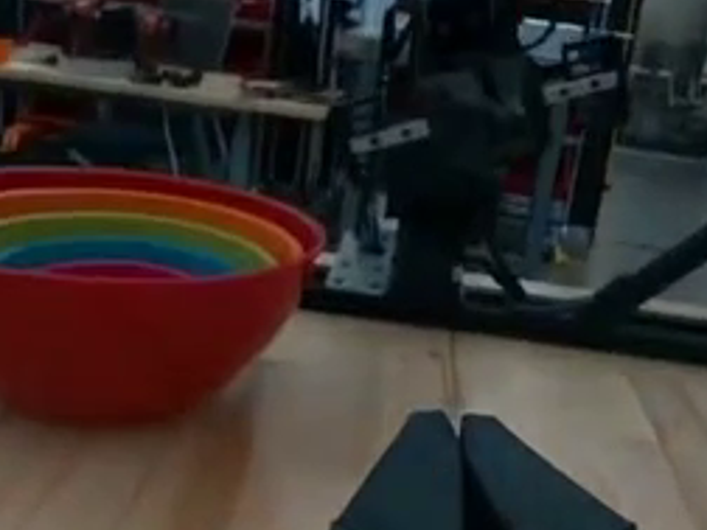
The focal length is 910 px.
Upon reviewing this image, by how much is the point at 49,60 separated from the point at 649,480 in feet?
8.557

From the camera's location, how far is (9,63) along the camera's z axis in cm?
273.0

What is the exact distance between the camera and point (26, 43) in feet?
10.060

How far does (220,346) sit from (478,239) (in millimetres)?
318

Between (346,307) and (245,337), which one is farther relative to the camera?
(346,307)

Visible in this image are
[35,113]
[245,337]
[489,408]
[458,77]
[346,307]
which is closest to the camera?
[245,337]

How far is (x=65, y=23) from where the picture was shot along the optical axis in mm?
3023

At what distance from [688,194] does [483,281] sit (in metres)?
4.399

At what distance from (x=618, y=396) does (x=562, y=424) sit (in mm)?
82

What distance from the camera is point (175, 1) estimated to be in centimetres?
308.0

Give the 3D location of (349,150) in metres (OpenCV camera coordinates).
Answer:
(-0.002, -0.072, 0.576)

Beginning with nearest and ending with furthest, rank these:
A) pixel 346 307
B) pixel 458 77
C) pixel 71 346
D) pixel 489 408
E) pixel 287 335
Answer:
1. pixel 71 346
2. pixel 458 77
3. pixel 489 408
4. pixel 287 335
5. pixel 346 307

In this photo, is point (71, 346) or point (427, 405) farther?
point (427, 405)

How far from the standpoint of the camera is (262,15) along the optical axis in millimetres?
3362

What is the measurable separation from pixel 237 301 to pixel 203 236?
0.156m

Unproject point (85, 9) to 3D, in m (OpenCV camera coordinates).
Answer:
(-0.831, -0.794, 2.909)

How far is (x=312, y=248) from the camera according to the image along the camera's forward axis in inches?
22.40

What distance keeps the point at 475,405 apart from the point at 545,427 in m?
0.050

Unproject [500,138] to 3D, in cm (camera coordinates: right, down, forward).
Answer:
(8.9, -7.5, 54.4)

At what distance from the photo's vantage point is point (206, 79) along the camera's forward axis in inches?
115.48

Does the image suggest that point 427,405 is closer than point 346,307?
Yes

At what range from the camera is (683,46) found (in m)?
4.829

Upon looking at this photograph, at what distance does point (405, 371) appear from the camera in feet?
2.157
